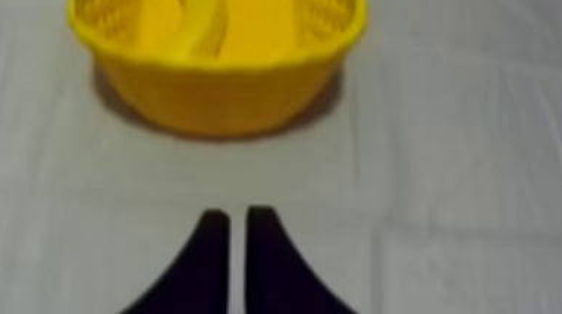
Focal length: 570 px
1. Locate a yellow basket and estimate the distance from the camera (centimetres).
216,91, 31.8 cm
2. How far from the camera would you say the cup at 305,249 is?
not in the image
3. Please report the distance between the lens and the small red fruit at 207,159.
not found
